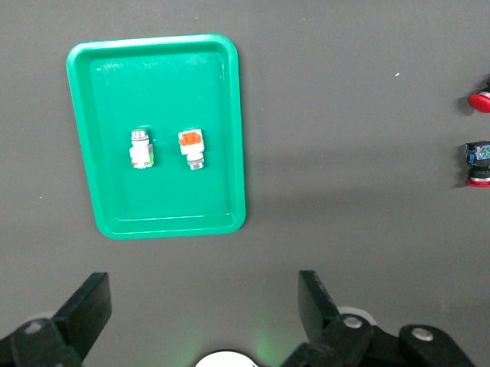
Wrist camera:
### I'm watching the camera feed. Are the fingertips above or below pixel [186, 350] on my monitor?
above

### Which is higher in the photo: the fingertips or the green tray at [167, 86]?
the green tray at [167, 86]

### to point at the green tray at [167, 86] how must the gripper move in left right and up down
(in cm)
left: 8.6cm and up: 16.8cm

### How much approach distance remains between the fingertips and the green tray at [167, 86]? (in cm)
37.8cm

